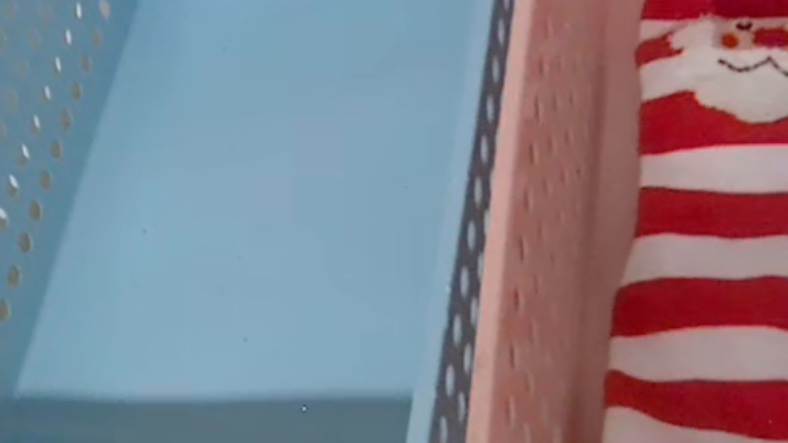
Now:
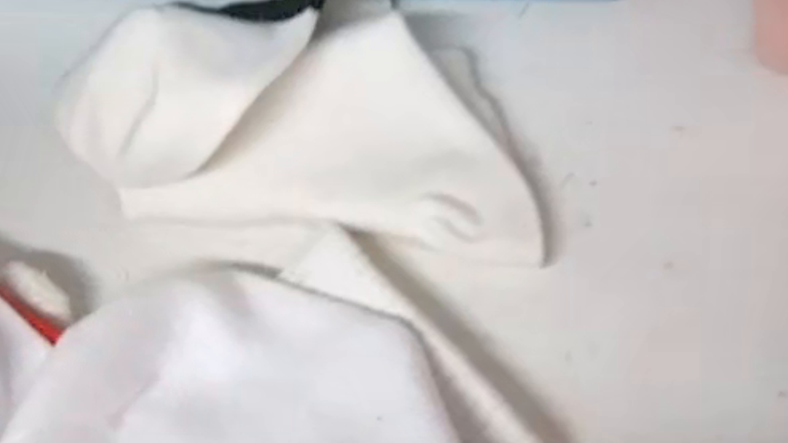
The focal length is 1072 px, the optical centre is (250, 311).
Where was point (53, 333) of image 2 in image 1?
out of view
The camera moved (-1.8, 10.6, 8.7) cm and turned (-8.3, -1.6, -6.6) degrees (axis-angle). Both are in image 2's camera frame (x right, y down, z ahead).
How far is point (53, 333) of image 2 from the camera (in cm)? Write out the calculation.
Same point in image 1: out of view, so can't triangulate
Depth by eye ~ 24.0 cm
